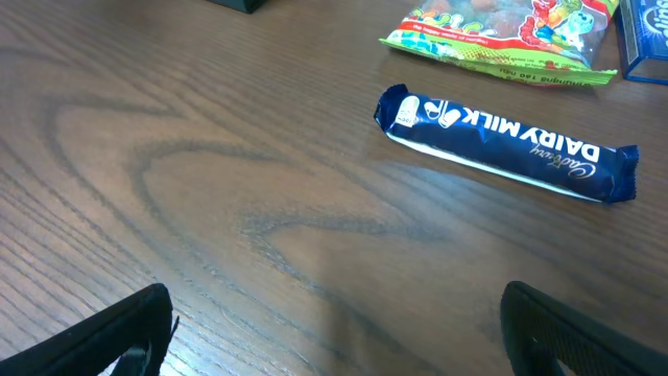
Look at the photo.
Would a gripper entering from the right border of the photo reach the blue wrapper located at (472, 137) sooner than one entering from the left border?
Yes
Which way in the image would the blue Oreo pack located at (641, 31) need to slide to cover the blue wrapper, left or right?
Left
If this image were split down the middle into two tiles, which tile would hold the blue Oreo pack, right or left?
Right
If y grows downward from the top of the photo, does the blue Oreo pack have a smaller y than the blue wrapper?
Yes
